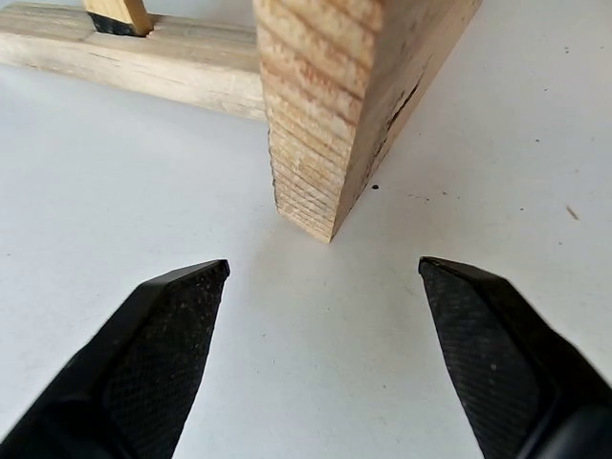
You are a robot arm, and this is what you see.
1. Where along the depth axis is the spot at column 314, row 366, counting from the camera? Answer in m. Roughly is fine. Number only.
0.10
2. Is the spot at column 244, row 196 set back farther from the camera than the spot at column 290, row 26?
yes
3. Which is at less depth: the spot at column 273, row 54 or the spot at column 285, row 278?
spot at column 273, row 54
4. Can you estimate how far the spot at column 464, row 209 is from the spot at column 290, row 26? Answer in m. Roughly is fine. Number only.
0.11
5. How far back from the lens is the spot at column 413, row 197? Answer in m. Roughly is fine. Number only.
0.14
6. At what distance from the camera does the spot at column 464, row 209 appear? Answer in m. Roughly is fine. Number only.
0.13
